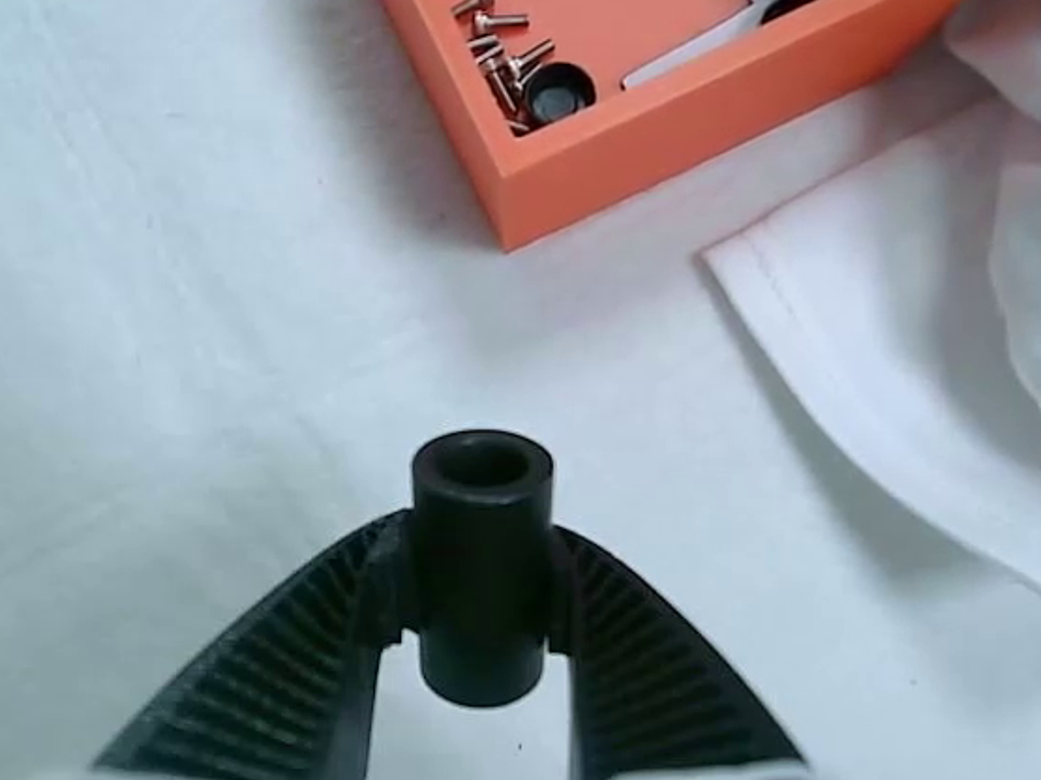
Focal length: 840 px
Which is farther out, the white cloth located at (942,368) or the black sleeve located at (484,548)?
The white cloth
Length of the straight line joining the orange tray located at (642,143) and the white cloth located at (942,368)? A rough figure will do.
3 inches
